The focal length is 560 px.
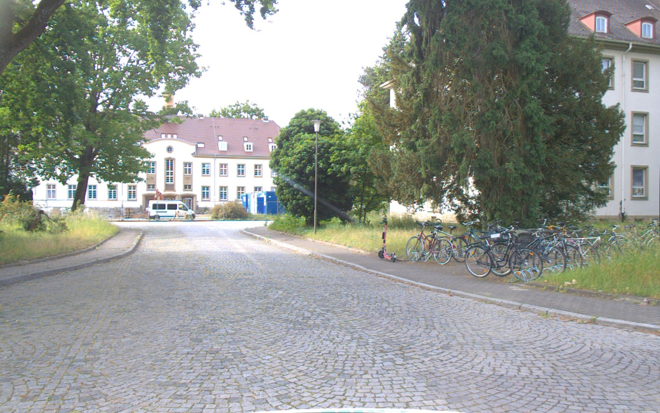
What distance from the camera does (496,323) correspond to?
7525 millimetres

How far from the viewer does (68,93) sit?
20.2 metres

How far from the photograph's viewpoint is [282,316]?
7.83 m

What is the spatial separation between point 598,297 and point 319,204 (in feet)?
70.3

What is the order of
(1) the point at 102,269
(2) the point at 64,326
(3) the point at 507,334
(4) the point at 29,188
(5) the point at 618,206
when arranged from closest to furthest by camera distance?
(3) the point at 507,334
(2) the point at 64,326
(1) the point at 102,269
(5) the point at 618,206
(4) the point at 29,188

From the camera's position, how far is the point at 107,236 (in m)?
26.2

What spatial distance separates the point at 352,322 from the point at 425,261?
8.70 metres

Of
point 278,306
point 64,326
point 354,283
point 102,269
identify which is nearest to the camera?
point 64,326

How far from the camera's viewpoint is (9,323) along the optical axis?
7.54 metres

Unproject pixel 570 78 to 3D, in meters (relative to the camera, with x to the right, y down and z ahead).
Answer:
(10.40, -5.24, 24.58)

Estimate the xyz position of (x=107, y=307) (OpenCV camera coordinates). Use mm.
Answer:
(-3500, 1523, 8517)

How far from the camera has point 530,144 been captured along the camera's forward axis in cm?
2060

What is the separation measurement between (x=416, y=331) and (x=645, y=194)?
37.4 metres

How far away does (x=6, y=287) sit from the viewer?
39.2ft

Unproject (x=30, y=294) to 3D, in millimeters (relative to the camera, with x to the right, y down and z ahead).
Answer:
(-5724, 1627, 10402)

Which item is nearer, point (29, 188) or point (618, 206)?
point (618, 206)

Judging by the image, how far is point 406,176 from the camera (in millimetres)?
23013

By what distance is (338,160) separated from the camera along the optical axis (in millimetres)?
30198

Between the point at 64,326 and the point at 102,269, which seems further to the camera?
the point at 102,269

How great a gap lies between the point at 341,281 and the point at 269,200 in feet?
180

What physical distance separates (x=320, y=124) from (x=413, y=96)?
30.5 feet

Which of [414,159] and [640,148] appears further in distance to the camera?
[640,148]

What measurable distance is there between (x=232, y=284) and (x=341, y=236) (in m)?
13.1
